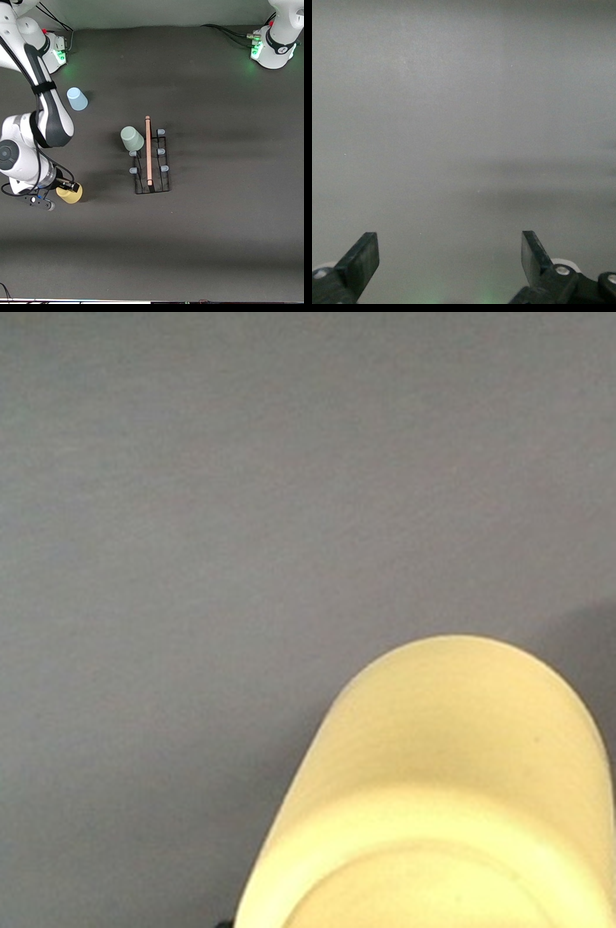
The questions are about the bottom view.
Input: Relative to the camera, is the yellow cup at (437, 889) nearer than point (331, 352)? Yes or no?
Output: Yes.
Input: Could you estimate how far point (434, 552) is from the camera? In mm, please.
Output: 265 millimetres.
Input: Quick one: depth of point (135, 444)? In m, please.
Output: 0.283 metres.
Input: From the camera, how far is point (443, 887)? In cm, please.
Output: 12.4 centimetres.
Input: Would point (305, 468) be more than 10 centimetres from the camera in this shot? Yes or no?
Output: Yes.
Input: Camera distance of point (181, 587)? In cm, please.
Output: 28.6 centimetres.
